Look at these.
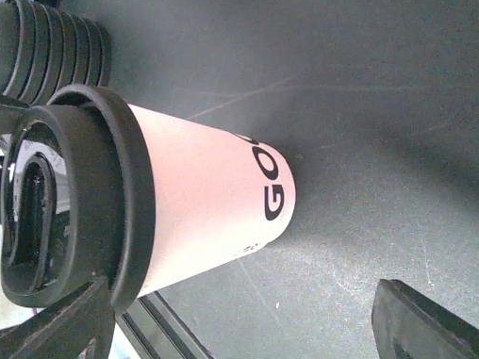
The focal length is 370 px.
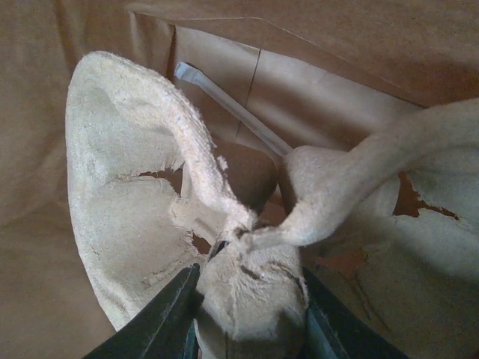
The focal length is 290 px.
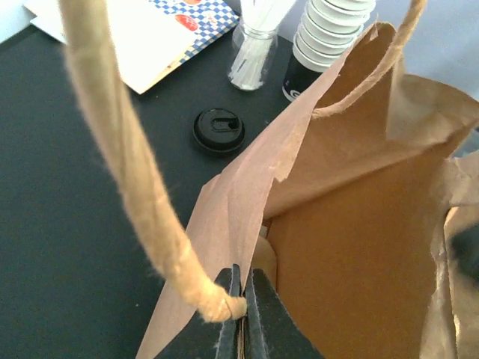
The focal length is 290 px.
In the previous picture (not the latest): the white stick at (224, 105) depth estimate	28 centimeters
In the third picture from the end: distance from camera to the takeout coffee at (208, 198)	14 centimeters
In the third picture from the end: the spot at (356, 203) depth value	18 centimeters
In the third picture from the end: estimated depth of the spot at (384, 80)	17 centimeters
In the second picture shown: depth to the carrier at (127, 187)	13 centimeters
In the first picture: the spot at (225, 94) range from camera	23 centimeters
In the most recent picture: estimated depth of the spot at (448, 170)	20 centimeters
